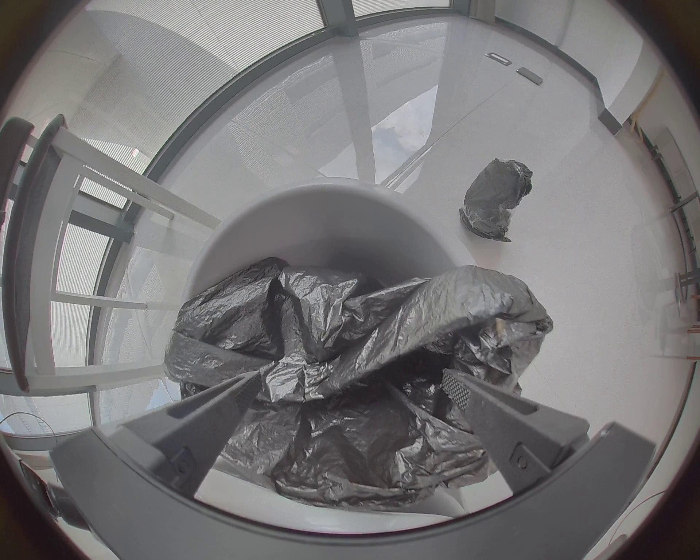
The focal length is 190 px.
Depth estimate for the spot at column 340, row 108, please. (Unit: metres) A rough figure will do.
That's 0.43 metres.
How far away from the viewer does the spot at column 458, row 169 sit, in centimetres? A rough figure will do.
34 centimetres, roughly.
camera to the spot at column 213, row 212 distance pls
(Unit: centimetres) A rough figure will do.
I'd say 45 centimetres.
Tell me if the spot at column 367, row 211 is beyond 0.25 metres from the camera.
No
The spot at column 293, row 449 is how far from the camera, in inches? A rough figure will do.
5 inches.
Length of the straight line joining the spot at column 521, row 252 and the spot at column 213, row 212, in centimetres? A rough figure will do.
The distance is about 76 centimetres.
